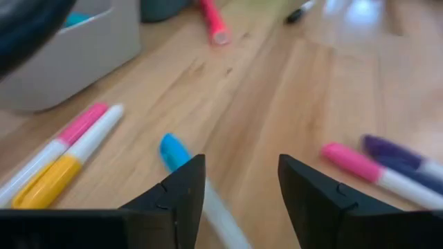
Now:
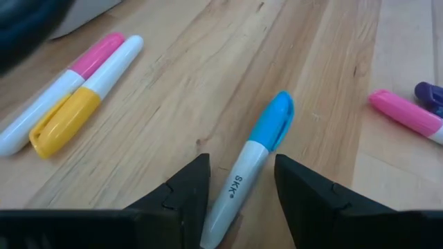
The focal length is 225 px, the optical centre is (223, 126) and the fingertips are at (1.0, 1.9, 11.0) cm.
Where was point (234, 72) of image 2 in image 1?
[204, 132]
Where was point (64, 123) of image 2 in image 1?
[45, 190]
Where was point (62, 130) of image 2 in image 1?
[42, 196]
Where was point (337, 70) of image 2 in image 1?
[295, 124]
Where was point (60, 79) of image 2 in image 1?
[46, 148]
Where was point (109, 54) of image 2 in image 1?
[92, 122]
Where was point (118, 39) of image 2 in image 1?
[101, 109]
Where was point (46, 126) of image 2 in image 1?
[28, 193]
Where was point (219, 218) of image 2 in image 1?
out of view
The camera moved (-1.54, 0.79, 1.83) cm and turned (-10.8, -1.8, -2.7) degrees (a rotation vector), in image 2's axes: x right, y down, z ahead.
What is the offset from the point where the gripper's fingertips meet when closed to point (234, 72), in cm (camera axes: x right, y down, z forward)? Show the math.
Match in image 1: (204, 132)
Lens distortion: small
Corrected for the turn = (204, 132) rotated by (10.8, 1.8, 2.7) degrees = (212, 89)
Disparity in x = 212 - 234 = -22 px
Pixels from centre = 212 - 223 = -11 px
Depth = (focal length * move right - pixels from centre * move ahead) / disparity = (225 * (-1.54) - (-11) * 1.83) / (-22) = (-346.5 - (-20.13)) / (-22) = -326.37 / (-22) = 14.8 cm
Right of the camera = (x - centre x) * depth / focal length = (234 - 223) * 14.8 / 225 = 0.7 cm
Down from the camera = (y - centre y) * depth / focal length = (72 - 126) * 14.8 / 225 = -3.6 cm
From the fingertips = (right, down, depth) - fingertips = (0.7, -3.6, 14.8) - (1.0, 1.9, 11.0) = (-0.3, -5.5, 3.8) cm
Between the fingers? no
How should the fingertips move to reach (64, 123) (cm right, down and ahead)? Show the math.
Match in image 1: (45, 190)
Lens distortion: small, but the parallax is too slight for a reliable depth
Depth: about 11.0 cm
Right of the camera = (x - centre x) * depth / focal length = (64 - 223) * 11.0 / 225 = -7.8 cm
Down from the camera = (y - centre y) * depth / focal length = (123 - 126) * 11.0 / 225 = -0.1 cm
From the fingertips = (right, down, depth) - fingertips = (-7.8, -0.1, 11.0) - (1.0, 1.9, 11.0) = (-8.8, -2.0, 0.0) cm
Between the fingers? no
